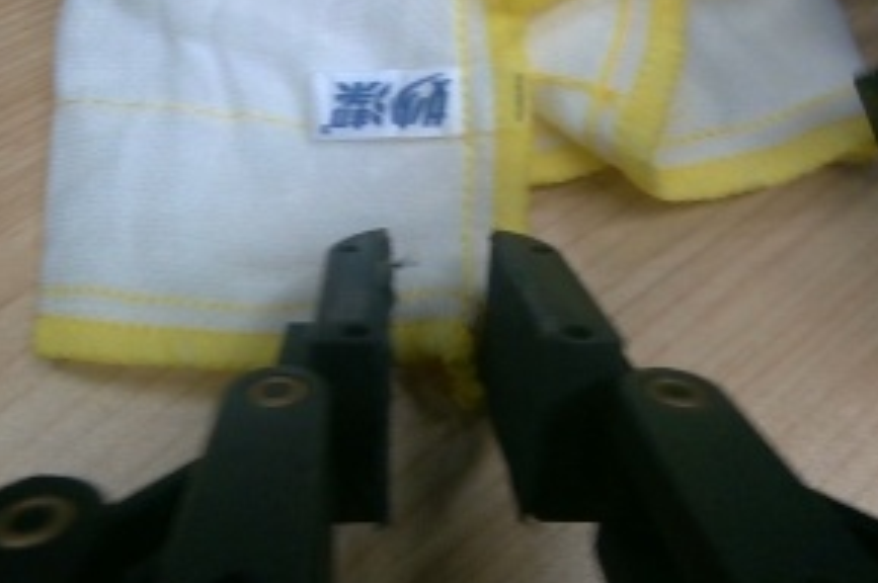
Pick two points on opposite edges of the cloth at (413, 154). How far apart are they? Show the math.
True span ≈ 15.6 cm
Opposite edges: (50, 154), (873, 154)
Span in the image = 873 − 50 = 823 px
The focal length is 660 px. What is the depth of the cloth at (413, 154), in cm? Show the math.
Distance = focal length × true span / span in the image = 660 × 15.6 / 823 = 12.5 cm
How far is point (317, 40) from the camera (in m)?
0.125
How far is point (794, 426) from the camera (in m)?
0.105
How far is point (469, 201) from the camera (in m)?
0.117
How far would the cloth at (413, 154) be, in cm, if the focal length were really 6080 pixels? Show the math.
Distance = focal length × true span / span in the image = 6080 × 15.6 / 823 = 115.2 cm
